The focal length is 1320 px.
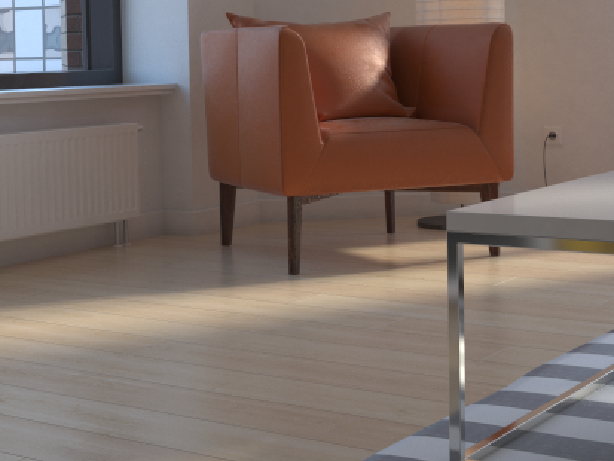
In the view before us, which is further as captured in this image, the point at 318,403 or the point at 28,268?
the point at 28,268

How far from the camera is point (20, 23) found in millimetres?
4947

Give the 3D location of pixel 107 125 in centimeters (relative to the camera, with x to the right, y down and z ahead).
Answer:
(-73, -38, 478)

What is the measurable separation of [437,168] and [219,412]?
6.33ft

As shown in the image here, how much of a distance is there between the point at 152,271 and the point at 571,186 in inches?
82.5

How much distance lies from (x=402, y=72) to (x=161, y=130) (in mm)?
1007

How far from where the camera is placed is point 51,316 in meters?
3.63

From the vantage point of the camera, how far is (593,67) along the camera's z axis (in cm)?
544

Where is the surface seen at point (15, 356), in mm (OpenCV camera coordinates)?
(-700, 302, 3149)

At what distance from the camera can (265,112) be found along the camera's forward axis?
4.21m

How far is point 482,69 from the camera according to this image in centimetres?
446

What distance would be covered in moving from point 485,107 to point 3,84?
5.67ft

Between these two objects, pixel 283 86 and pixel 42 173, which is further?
pixel 42 173

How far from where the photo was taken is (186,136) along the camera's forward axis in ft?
16.9

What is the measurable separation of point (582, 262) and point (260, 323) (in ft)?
4.54

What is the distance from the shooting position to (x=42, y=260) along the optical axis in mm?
4604

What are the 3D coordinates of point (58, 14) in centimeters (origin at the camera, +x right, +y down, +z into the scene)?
(-98, -86, 513)

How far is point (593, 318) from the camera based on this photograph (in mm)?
3519

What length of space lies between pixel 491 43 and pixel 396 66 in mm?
557

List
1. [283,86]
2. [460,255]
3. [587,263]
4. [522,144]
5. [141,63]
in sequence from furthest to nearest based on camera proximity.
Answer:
[522,144]
[141,63]
[587,263]
[283,86]
[460,255]

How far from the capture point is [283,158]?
4.16 m

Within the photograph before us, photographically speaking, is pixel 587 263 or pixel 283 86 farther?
pixel 587 263

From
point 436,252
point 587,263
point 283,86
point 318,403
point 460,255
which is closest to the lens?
point 460,255
